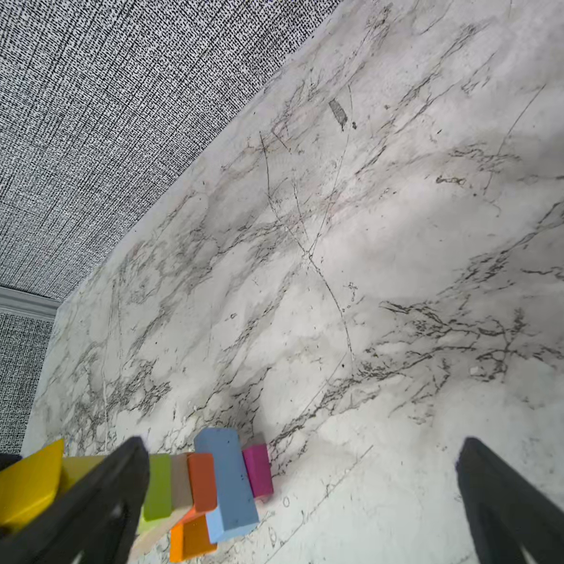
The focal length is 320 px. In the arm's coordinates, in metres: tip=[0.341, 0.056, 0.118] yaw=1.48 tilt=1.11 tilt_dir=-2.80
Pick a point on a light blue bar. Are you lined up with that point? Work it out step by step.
Light blue bar: pixel (228, 480)
Where the gripper would land if lowered vertically: (431, 455)
Offset right in the image ≈ -0.120 m
Offset up in the image ≈ -0.012 m
Image right, in the arm's axes = (cos(yaw), sin(yaw)) = (cos(1.48), sin(1.48)) = (0.091, 0.996)
Image up, in the arm's axes = (-sin(yaw), cos(yaw)) = (-0.996, 0.091)
Move = offset right * image right + offset up * image up = -0.120 * (0.091, 0.996) + (-0.012) * (-0.996, 0.091) = (0.001, -0.121) m
Target = tip + move = (0.341, 0.056) + (0.001, -0.121) = (0.342, -0.065) m
Length of the move = sqrt(0.001^2 + (-0.121)^2) = 0.121 m
Lined up (within 0.02 m)? 0.121 >= 0.02, so no
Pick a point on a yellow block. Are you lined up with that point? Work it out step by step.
Yellow block: pixel (18, 485)
Where the gripper would land if lowered vertically: (431, 455)
Offset right in the image ≈ -0.147 m
Offset up in the image ≈ -0.010 m
Image right, in the arm's axes = (cos(yaw), sin(yaw)) = (cos(1.48), sin(1.48)) = (0.091, 0.996)
Image up, in the arm's axes = (-sin(yaw), cos(yaw)) = (-0.996, 0.091)
Move = offset right * image right + offset up * image up = -0.147 * (0.091, 0.996) + (-0.010) * (-0.996, 0.091) = (-0.003, -0.147) m
Target = tip + move = (0.341, 0.056) + (-0.003, -0.147) = (0.338, -0.091) m
Length of the move = sqrt((-0.003)^2 + (-0.147)^2) = 0.147 m
Lined up (within 0.02 m)? 0.147 >= 0.02, so no
